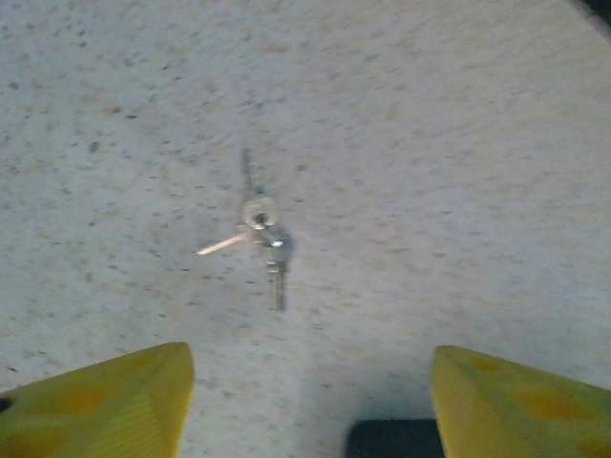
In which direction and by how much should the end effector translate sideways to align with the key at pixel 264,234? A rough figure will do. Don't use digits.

Twenty-three millimetres left.

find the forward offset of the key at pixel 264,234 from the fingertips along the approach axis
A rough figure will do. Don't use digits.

Ninety-six millimetres.

